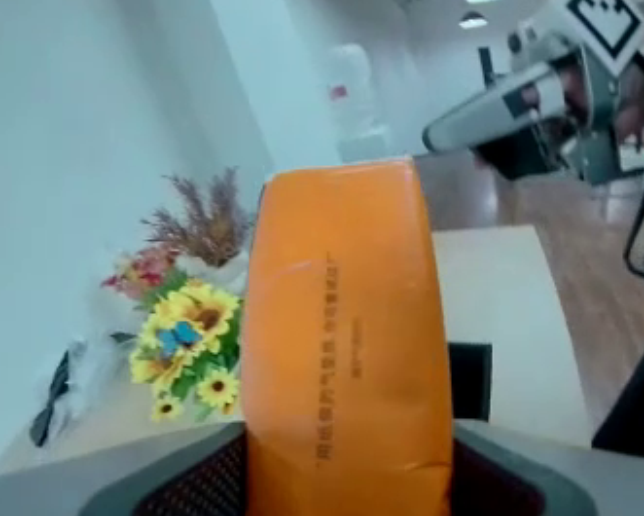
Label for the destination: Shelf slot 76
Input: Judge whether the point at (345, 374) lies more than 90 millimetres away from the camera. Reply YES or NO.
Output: NO
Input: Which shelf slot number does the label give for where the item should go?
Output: Slot 76
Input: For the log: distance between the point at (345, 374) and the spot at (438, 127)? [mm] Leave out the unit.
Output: 202
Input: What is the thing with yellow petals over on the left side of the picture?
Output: A bunch of artificial-looking sunflowers
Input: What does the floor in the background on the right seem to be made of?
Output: It looks like brown wood or wood-effect flooring.
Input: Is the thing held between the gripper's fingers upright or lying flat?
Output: It is being held roughly upright.
